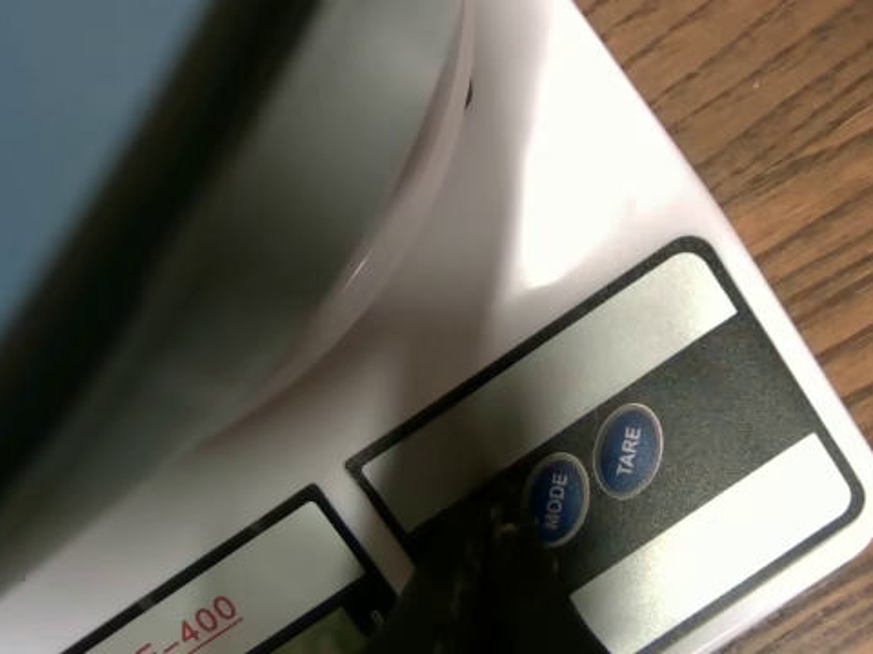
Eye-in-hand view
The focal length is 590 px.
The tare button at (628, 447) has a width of one centimetre.
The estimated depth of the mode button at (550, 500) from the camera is ten centimetres.
